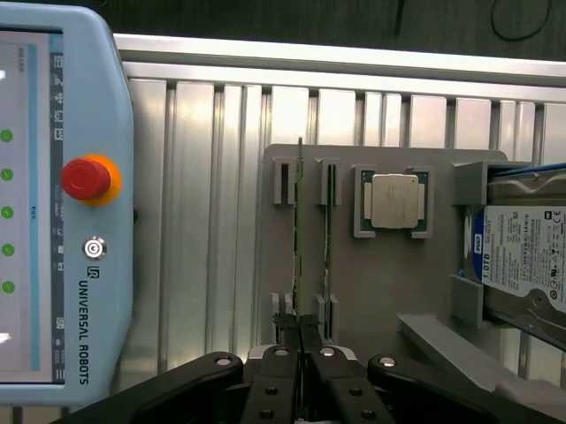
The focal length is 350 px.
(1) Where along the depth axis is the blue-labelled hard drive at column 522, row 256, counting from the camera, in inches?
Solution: about 8.8 in
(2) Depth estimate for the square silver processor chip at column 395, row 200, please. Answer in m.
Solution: about 0.277 m
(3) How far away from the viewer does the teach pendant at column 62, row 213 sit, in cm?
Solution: about 25.4 cm
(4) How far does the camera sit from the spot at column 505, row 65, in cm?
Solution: about 30.1 cm
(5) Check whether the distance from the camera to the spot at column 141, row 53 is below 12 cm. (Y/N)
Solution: N
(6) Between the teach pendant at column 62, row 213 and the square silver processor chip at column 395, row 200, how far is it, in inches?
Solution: about 10.0 in
